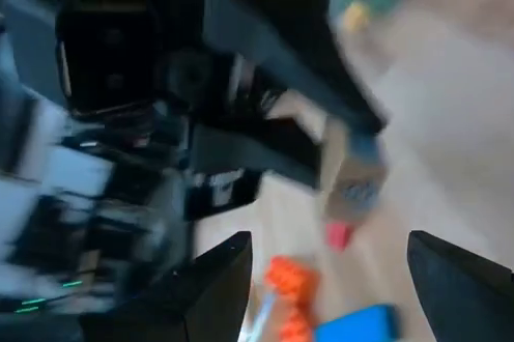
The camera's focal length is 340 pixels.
From this view, does the orange block at pixel x=291, y=278 appear wider than 0.6 inches? -> Yes.
Which direction must the blue block at pixel x=365, y=331 be moved, horizontally, to be centred in the photograph? -> Left.
Looking at the picture, is the blue block at pixel x=365, y=331 down or up from the orange block at pixel x=291, y=278? Just say which. -> Down.
